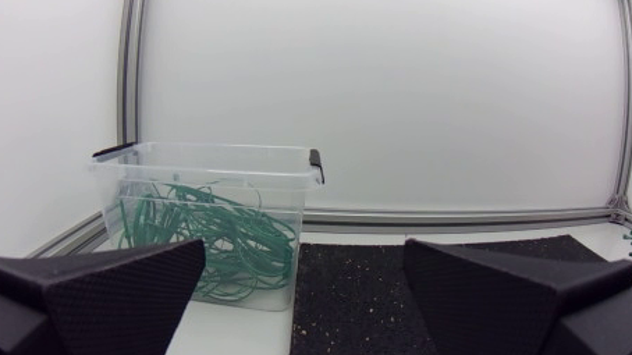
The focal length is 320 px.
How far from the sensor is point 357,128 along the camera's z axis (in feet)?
2.026

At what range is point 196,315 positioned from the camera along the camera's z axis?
328 mm

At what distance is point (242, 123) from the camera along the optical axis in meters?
0.611

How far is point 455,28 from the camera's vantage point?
1.860 ft

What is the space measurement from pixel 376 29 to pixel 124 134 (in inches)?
21.80

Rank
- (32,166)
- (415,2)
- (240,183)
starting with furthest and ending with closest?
1. (415,2)
2. (32,166)
3. (240,183)

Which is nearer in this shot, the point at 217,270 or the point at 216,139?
the point at 217,270

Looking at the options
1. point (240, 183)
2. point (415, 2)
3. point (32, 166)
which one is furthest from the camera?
point (415, 2)

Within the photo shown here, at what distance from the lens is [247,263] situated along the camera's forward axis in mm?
333

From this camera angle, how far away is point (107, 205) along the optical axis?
1.040 feet

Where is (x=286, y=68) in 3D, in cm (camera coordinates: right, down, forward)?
(-5.7, -21.1, 58.6)

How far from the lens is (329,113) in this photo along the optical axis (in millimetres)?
609

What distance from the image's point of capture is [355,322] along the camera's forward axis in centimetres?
32.6

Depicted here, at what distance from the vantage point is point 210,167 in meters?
0.474

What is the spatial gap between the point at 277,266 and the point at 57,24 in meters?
0.488

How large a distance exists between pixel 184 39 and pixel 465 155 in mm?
645

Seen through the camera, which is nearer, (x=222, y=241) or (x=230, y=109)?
(x=222, y=241)

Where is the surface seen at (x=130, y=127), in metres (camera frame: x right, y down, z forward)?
(-0.378, -0.099, 0.558)

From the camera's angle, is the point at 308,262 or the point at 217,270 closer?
the point at 217,270

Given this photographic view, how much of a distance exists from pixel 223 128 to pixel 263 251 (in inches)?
14.14

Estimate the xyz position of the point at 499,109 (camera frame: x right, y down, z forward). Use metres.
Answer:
(0.410, -0.147, 0.609)

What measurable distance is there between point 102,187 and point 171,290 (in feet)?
1.023

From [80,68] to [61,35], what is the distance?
7.7 centimetres
